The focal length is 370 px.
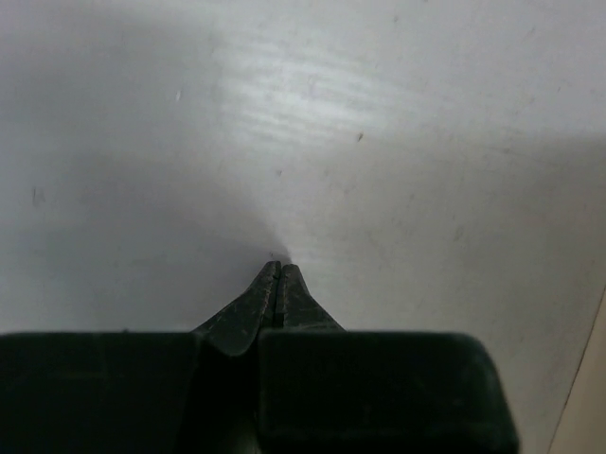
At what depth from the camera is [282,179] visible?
140 millimetres

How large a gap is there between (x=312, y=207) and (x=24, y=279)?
4.16 inches

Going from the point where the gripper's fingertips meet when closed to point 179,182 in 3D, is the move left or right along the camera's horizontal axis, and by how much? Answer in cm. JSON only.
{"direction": "left", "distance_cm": 3.5}

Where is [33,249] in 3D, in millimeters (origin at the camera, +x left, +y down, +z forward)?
(89, 6, 124)

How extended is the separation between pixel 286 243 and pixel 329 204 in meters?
0.023

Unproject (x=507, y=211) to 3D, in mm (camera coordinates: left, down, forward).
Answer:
(-100, -9, 175)

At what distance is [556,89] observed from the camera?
0.525 feet

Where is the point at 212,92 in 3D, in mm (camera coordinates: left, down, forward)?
(28, -46, 123)

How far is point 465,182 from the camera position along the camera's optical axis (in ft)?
0.534

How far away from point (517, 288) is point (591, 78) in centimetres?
10.4

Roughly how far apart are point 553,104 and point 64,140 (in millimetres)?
194

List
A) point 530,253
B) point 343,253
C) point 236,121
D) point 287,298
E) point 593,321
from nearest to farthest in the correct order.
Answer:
point 287,298, point 236,121, point 343,253, point 530,253, point 593,321

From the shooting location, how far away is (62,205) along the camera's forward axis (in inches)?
4.81

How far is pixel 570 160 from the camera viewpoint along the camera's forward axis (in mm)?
175

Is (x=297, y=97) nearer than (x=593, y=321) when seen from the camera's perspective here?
Yes

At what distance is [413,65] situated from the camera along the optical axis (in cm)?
13.9

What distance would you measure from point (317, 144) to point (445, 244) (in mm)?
79

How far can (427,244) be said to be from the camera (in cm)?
16.8

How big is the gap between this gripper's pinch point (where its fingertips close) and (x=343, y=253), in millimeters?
28

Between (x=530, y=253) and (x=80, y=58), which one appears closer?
(x=80, y=58)

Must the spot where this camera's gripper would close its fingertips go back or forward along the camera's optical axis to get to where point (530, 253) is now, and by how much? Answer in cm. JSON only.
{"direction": "forward", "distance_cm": 3.8}

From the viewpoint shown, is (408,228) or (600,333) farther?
(600,333)

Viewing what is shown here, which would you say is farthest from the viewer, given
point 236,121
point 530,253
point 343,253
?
point 530,253

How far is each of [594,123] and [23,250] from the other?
0.795ft

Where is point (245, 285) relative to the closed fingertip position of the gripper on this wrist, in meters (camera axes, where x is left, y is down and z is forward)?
(0.015, 0.005, 0.001)

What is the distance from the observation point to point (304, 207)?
5.75 inches

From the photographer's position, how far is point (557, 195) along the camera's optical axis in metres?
0.180
